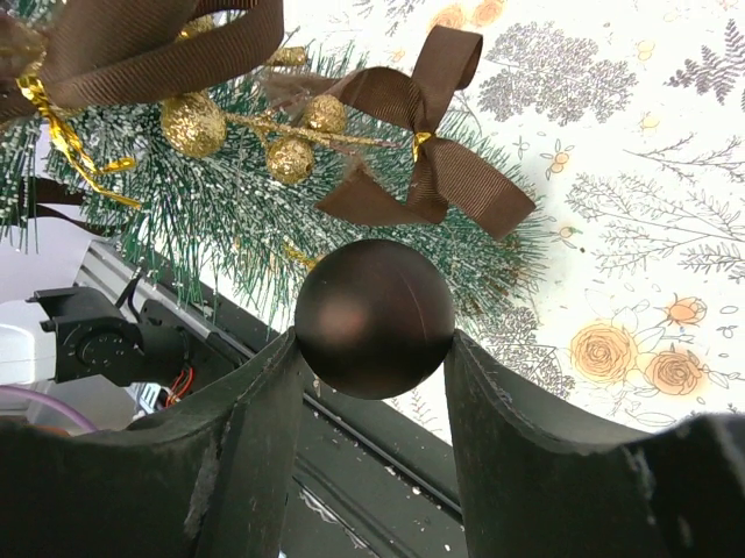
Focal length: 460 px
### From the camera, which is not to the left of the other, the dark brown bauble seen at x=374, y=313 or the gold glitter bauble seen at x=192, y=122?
the dark brown bauble

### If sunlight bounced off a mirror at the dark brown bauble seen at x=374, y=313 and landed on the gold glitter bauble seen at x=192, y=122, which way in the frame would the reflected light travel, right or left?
left

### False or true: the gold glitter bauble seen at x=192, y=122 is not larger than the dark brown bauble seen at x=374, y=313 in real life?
true

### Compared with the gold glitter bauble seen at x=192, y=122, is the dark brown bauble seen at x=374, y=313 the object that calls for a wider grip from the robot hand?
yes

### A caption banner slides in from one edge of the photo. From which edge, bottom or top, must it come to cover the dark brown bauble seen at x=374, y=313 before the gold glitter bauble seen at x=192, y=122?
bottom

